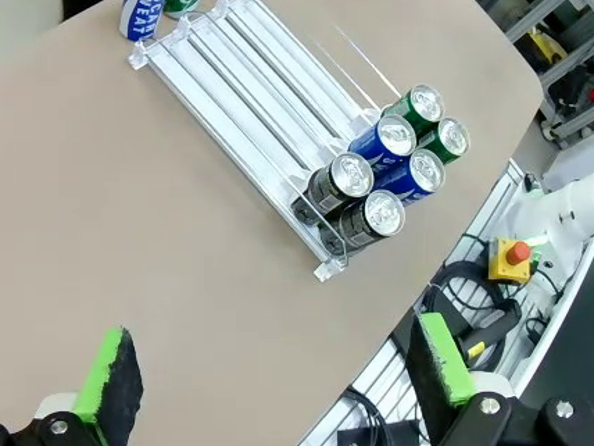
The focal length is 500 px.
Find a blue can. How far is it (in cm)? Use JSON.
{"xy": [385, 145], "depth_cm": 54.0}
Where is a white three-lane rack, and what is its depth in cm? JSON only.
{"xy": [240, 71], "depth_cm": 67.4}
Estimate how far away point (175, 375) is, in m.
0.53
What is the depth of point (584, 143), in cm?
192.1
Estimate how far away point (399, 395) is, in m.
0.76
